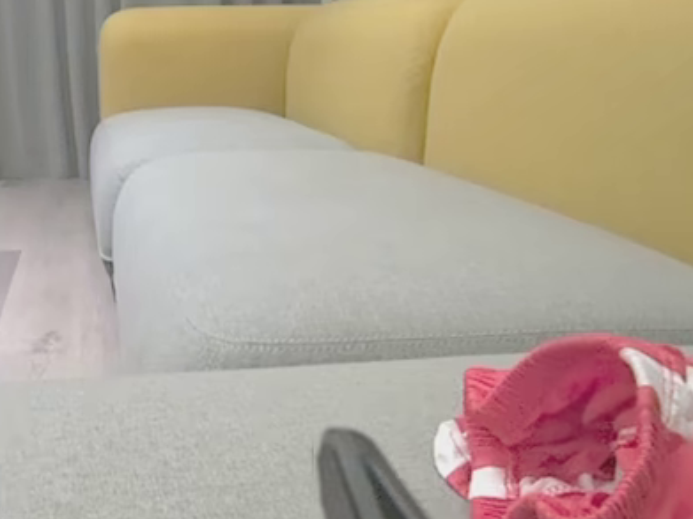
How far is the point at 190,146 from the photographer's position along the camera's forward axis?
179.9 centimetres

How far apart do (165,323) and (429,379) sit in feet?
1.155

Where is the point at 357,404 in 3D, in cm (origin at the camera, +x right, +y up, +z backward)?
(0.5, -7.5, -45.5)

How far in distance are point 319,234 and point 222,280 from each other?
152 mm

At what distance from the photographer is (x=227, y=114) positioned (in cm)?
252.6

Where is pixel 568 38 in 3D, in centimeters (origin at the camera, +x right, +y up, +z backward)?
(29.4, 30.0, -135.0)

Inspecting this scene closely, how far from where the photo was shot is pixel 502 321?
0.768 metres

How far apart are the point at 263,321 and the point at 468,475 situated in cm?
38.2

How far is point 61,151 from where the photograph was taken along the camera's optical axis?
3677 millimetres

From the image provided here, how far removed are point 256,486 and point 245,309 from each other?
0.398m

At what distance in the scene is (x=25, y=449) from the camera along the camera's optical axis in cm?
37.7

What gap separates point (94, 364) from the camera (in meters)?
1.542

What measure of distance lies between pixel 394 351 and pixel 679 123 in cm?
53.8

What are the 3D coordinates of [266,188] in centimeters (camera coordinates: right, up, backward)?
(-11.1, 9.6, -121.7)

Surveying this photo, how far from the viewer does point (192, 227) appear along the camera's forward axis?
103.0cm

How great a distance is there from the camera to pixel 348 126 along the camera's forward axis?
2.280 m

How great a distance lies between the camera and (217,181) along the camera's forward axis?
1.301 m
